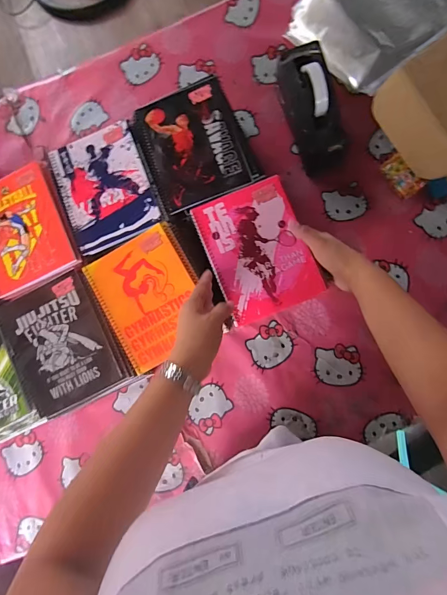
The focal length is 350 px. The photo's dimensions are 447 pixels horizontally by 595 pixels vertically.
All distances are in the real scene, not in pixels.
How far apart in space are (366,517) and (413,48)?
709 millimetres

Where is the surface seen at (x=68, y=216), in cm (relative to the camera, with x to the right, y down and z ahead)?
(-26.4, -13.9, 58.5)

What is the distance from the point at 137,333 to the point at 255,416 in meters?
0.260

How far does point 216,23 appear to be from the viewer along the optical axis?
0.704m

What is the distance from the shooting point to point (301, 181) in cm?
65.9

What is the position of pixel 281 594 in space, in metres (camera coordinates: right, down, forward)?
(0.033, 0.169, 0.200)

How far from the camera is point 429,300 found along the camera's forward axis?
617mm

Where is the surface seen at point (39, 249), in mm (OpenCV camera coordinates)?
(-310, -81, 582)

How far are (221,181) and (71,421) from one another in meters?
0.524

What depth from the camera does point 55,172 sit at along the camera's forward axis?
23.30 inches

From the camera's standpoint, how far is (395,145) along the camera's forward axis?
0.615m

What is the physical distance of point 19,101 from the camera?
2.401 ft

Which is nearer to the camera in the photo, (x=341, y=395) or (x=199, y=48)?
(x=341, y=395)

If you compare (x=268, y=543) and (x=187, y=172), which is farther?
(x=187, y=172)

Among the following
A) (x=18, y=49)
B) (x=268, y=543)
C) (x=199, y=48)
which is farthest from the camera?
(x=18, y=49)

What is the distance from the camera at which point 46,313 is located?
57.0cm

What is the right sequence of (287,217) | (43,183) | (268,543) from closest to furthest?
1. (268,543)
2. (287,217)
3. (43,183)

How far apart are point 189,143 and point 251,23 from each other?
35.3 centimetres

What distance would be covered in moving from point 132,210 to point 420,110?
512 millimetres

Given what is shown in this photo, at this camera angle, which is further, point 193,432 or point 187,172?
point 193,432

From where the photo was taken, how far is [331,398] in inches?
24.24

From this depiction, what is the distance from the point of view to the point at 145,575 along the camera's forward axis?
0.751ft

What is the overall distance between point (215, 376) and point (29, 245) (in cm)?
39.5
